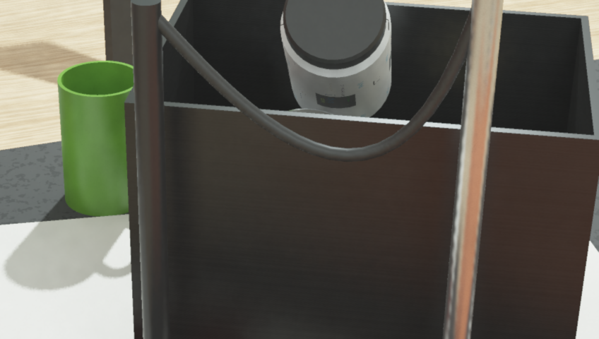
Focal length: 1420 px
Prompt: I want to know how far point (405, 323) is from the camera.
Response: 0.952m

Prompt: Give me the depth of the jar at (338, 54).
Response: 0.931m

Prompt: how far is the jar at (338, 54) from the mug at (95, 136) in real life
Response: 0.311m

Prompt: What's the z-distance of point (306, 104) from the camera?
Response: 1.031m

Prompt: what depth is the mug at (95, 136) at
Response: 1.170m

